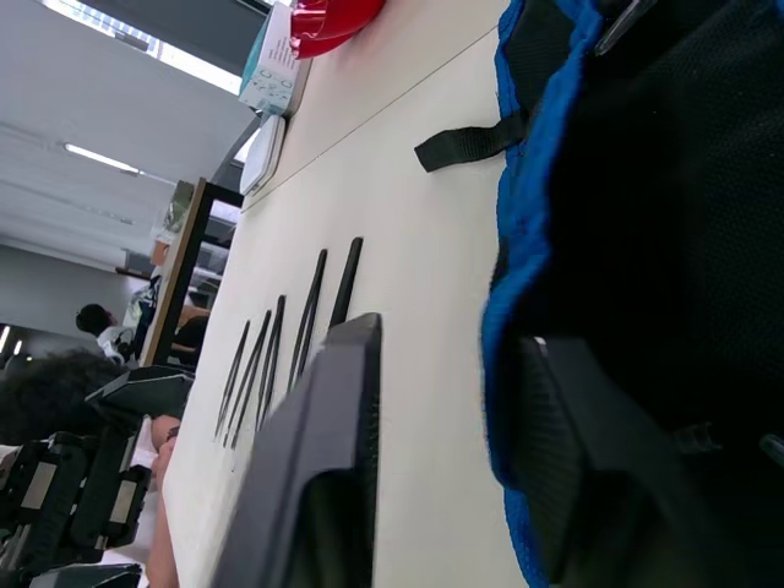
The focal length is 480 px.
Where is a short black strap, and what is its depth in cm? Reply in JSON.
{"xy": [472, 143], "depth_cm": 20.0}
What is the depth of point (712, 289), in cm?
10.1
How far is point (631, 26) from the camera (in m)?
0.13
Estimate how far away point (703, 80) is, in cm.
10.9
